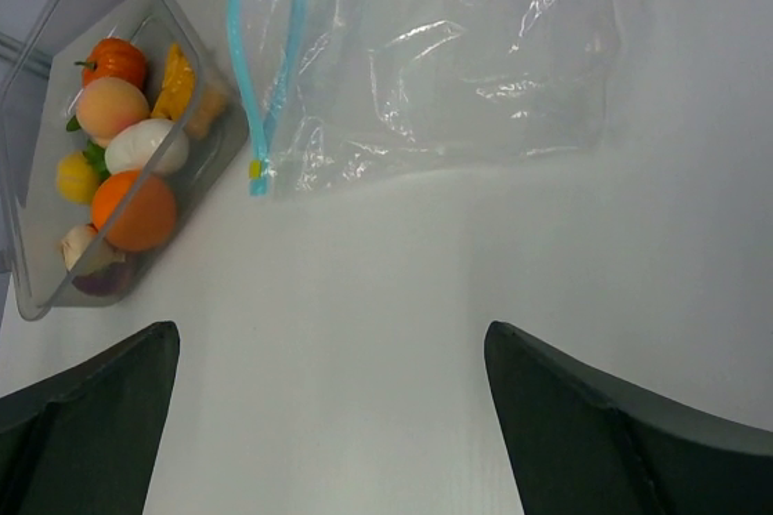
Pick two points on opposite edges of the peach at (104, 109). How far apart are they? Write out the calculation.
Real span ≈ 6.8 cm
Endpoints: (82, 125), (135, 88)
Apparent span = √((135 - 82)² + (125 - 88)²) = 65 px
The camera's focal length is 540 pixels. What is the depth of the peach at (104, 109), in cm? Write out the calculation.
Depth = focal length · real span / apparent span = 540 · 6.8 / 65 = 56.5 cm
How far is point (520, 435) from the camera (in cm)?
12.3
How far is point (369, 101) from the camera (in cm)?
41.2
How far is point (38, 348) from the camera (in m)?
0.672
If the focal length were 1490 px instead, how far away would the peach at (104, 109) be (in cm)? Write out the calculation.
Depth = focal length · real span / apparent span = 1490 · 6.8 / 65 = 155.9 cm
